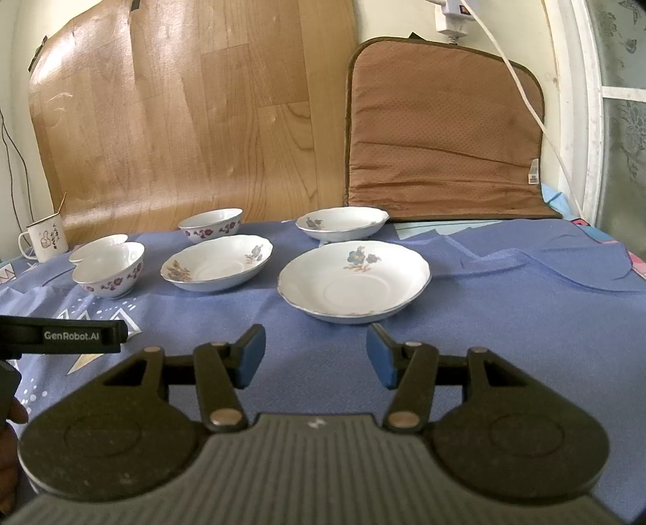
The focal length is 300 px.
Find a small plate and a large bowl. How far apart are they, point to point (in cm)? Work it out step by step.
Small plate: pixel (357, 281), depth ≈ 24.3 cm
Large bowl: pixel (225, 225), depth ≈ 35.5 cm
Offset across the image ≈ 15.7 cm
Depth offset = 35.5 − 24.3 = 11.2 cm
Distance = √(offset across the image² + depth offset²) = √(15.7² + 11.2²) = 19.3 cm
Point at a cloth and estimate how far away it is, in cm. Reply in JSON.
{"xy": [557, 301], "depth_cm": 17.7}
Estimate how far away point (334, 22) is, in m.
0.364
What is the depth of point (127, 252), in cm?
29.9
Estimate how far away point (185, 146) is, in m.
0.472
